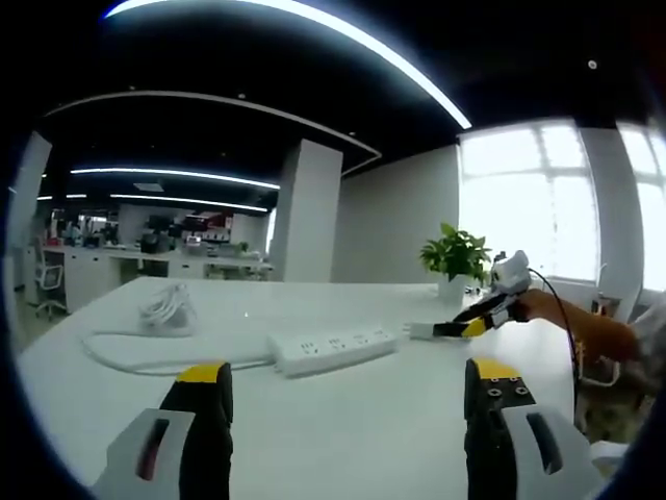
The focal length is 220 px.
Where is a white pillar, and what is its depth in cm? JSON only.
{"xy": [302, 249], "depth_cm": 291.7}
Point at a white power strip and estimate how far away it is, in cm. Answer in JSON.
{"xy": [306, 354], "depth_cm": 26.8}
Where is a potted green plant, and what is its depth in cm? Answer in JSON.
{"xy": [456, 255], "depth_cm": 91.1}
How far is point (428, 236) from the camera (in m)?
2.641
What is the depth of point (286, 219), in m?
2.851
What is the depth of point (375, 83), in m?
1.823
